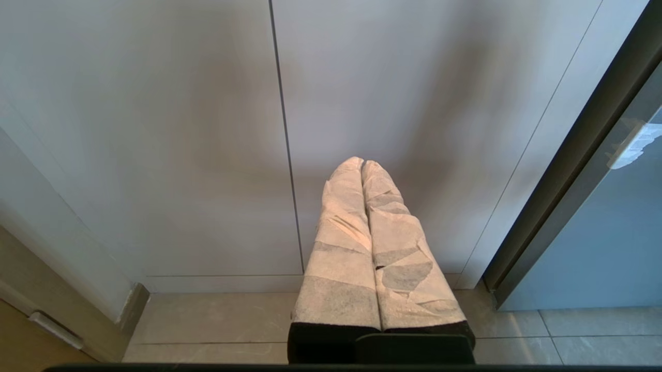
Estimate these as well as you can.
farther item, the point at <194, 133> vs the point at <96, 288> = the point at <96, 288>
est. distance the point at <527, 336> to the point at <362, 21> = 97.2 cm
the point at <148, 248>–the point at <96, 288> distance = 14.3 cm
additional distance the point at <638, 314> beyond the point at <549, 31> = 49.0 cm
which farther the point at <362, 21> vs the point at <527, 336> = the point at <527, 336>
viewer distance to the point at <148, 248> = 85.3 cm
